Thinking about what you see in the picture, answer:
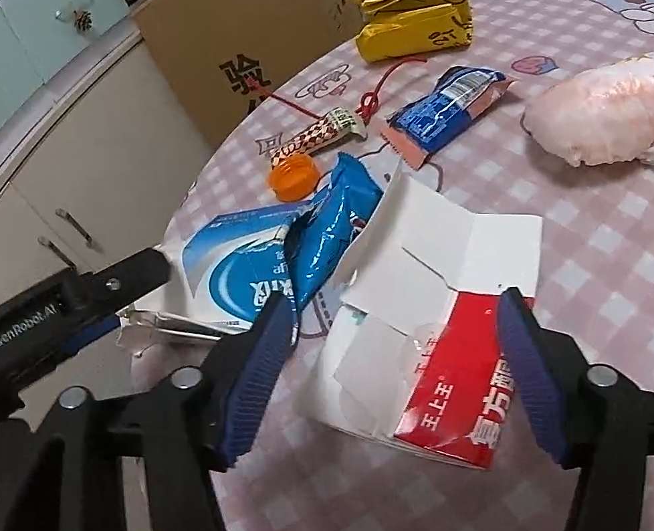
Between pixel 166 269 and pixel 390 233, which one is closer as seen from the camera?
pixel 390 233

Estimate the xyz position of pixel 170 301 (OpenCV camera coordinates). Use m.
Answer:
(-0.080, 0.021, 0.202)

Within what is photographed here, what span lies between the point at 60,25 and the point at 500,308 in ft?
3.533

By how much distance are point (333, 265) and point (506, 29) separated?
9.78 inches

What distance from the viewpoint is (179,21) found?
2.574 ft

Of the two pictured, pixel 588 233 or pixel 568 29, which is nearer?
pixel 588 233

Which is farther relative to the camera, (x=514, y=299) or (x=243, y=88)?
(x=243, y=88)

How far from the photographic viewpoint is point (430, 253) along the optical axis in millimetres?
160

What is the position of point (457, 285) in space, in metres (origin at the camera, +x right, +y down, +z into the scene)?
(0.051, 0.009, 0.158)

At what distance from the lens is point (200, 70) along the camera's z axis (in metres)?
0.893

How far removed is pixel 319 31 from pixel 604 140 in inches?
31.10

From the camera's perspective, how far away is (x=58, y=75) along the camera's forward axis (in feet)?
2.454

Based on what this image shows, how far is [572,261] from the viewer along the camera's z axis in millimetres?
145

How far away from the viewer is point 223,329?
0.626ft

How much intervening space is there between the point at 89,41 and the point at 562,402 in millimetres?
1132

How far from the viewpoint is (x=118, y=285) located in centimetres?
16.2

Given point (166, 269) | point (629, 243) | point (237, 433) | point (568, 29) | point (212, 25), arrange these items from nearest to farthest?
point (237, 433) < point (629, 243) < point (166, 269) < point (568, 29) < point (212, 25)

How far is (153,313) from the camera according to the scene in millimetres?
194

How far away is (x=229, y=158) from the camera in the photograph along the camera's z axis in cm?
31.6

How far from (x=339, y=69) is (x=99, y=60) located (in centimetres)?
86.9

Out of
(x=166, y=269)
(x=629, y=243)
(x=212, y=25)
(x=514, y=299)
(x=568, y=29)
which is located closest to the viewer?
(x=514, y=299)

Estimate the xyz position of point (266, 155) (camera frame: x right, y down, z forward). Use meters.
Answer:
(-0.045, -0.079, 0.293)

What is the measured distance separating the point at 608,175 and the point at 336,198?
5.18 inches
